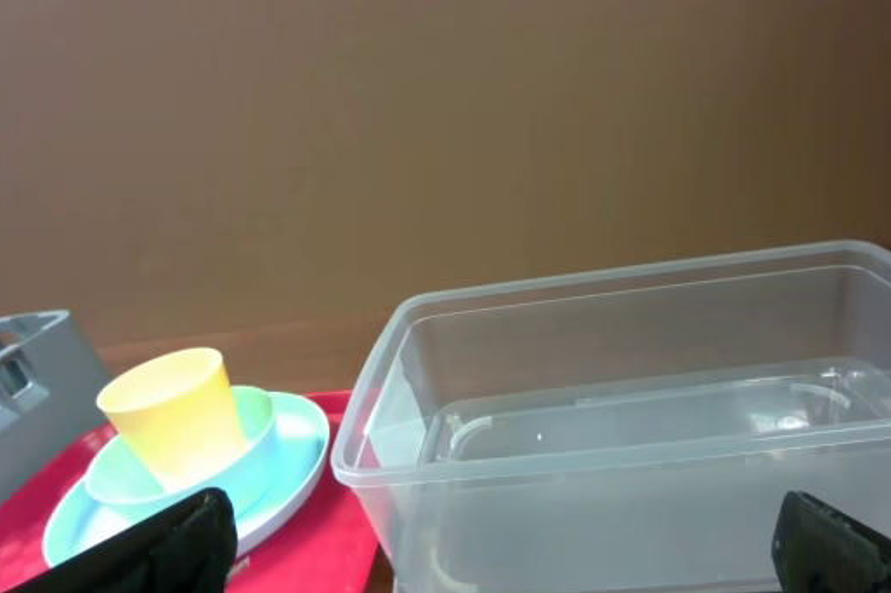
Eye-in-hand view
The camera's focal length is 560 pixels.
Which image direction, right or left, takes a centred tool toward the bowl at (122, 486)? left
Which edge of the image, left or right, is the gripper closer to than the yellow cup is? right
